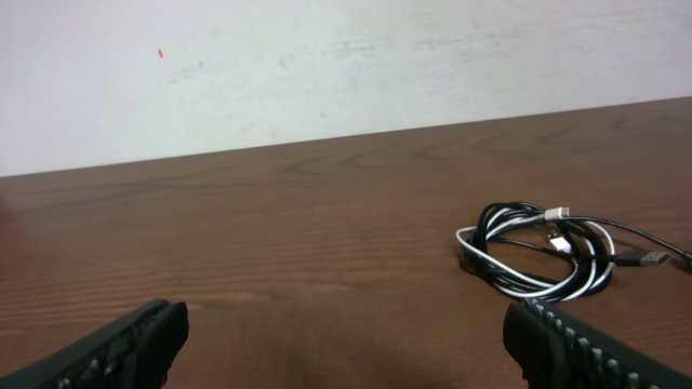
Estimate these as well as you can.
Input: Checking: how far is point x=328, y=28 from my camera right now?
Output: approximately 52.5 centimetres
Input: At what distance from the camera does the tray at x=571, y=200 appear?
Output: I'd need a view that shows the tray, and this one doesn't.
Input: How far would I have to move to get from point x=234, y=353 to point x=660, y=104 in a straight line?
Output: approximately 78.5 centimetres
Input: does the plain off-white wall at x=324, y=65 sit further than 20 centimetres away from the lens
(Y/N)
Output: Y
